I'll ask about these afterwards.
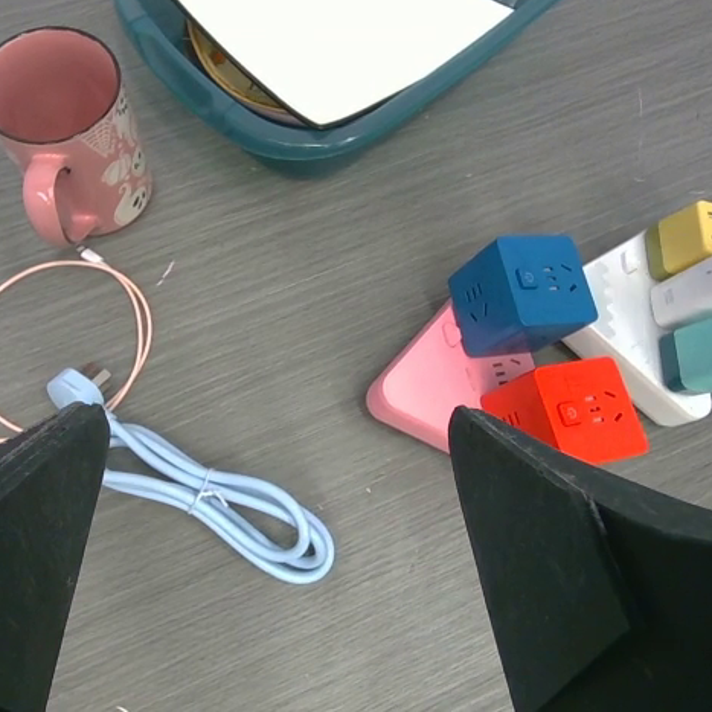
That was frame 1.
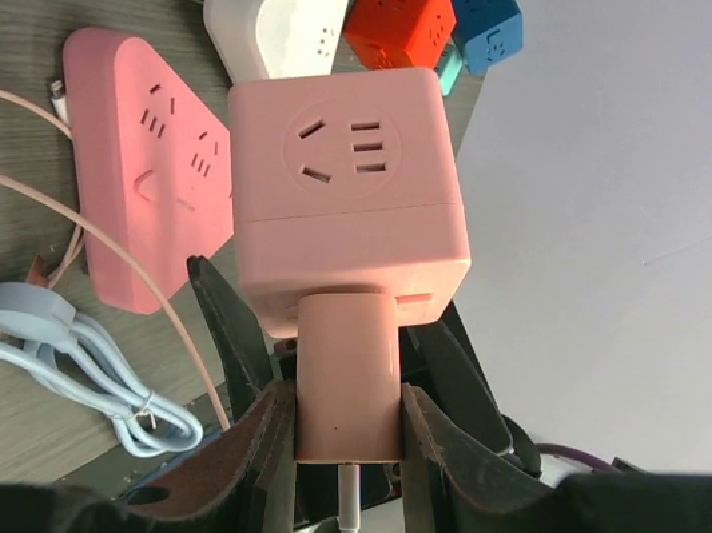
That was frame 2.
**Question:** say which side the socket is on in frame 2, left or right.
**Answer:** left

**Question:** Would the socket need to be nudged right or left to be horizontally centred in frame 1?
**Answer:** left

